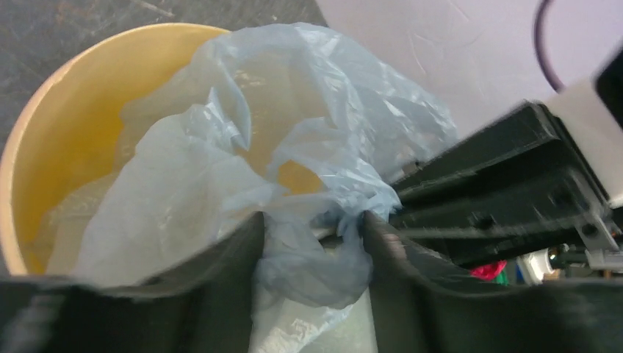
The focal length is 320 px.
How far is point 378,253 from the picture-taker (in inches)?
4.70

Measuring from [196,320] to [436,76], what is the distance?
70.5 cm

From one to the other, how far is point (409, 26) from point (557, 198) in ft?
2.003

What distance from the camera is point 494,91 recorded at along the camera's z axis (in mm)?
623

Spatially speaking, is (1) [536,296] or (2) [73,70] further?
(2) [73,70]

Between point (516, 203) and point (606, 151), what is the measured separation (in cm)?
4.5

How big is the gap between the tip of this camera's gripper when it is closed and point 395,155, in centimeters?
7.8

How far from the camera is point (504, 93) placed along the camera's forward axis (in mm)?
614

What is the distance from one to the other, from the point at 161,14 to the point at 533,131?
1.615ft

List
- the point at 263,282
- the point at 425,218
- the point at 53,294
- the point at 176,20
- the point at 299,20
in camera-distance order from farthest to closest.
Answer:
the point at 299,20, the point at 176,20, the point at 425,218, the point at 263,282, the point at 53,294

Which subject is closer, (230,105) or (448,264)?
(448,264)

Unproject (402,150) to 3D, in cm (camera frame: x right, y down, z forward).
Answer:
(5.4, -1.7, 20.0)

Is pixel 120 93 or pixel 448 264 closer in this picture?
pixel 448 264

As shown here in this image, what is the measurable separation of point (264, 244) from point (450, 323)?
0.089 m

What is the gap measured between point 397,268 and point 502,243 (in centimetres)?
9.9

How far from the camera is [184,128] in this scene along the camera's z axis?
17.4cm

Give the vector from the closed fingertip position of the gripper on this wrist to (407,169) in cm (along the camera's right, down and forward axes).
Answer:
(5.7, -2.4, 4.5)

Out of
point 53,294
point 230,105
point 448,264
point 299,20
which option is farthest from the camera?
point 299,20

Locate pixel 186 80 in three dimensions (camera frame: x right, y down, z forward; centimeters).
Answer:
(-8.5, -6.3, 20.6)

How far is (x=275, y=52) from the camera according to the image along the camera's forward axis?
198 mm

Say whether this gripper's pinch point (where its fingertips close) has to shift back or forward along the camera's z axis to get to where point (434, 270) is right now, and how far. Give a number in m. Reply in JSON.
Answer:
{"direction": "back", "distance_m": 0.070}

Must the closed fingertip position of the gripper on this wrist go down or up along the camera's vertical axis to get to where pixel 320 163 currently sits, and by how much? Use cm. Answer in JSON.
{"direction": "up", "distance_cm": 2.5}

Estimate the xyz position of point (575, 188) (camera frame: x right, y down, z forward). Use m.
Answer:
(0.109, 0.005, 0.133)

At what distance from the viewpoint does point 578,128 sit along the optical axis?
5.75 inches

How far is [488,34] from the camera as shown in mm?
582

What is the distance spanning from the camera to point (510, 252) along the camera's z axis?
16.8 centimetres

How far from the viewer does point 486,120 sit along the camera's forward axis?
2.152 feet
